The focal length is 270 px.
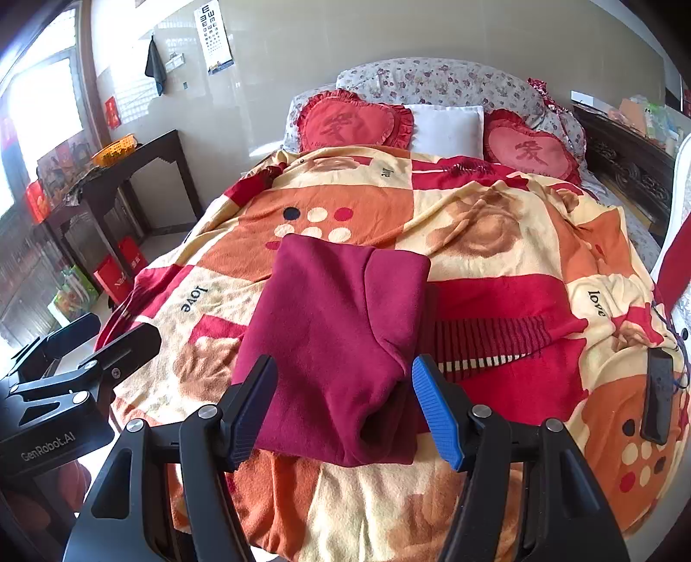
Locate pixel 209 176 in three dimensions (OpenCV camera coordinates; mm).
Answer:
(-944, -785, 1544)

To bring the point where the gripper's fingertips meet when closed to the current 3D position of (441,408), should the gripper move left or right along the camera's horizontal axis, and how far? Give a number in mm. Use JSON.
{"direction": "right", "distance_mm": 30}

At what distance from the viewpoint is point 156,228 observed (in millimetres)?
1941

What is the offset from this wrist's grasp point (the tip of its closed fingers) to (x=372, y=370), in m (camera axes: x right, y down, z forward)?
(0.020, 0.029, 0.078)

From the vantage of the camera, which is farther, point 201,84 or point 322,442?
point 201,84

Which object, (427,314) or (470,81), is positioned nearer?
(427,314)

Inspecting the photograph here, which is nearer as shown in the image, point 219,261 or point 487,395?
point 487,395

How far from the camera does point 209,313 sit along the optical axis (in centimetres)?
35.1

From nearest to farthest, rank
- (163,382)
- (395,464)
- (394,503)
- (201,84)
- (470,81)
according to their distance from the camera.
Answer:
1. (394,503)
2. (395,464)
3. (163,382)
4. (470,81)
5. (201,84)

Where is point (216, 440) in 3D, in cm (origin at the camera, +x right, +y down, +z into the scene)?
(-3.8, 4.4, 6.3)

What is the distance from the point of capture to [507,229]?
0.348 metres

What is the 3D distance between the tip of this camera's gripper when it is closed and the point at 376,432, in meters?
0.085

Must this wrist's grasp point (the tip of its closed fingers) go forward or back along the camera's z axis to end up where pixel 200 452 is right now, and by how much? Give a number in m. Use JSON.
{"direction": "back", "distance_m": 0.076}

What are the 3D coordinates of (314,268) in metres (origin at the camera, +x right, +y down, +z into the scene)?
(-0.037, -0.025, 0.306)

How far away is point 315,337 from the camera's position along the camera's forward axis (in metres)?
0.250

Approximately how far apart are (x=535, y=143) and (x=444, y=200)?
0.722 m

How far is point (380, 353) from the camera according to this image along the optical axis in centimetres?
21.7

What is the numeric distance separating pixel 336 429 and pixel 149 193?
2.423 metres

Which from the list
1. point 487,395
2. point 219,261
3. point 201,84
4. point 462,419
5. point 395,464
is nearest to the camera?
point 462,419

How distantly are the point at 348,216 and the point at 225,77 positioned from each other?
1439 millimetres

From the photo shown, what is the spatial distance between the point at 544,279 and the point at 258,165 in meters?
0.737

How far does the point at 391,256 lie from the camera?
29.4 cm

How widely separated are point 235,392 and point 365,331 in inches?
6.62

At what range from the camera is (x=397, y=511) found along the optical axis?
16.3cm

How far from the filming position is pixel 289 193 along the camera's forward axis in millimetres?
508

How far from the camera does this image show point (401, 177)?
52.3 centimetres

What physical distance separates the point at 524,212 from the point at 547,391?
31.6 cm
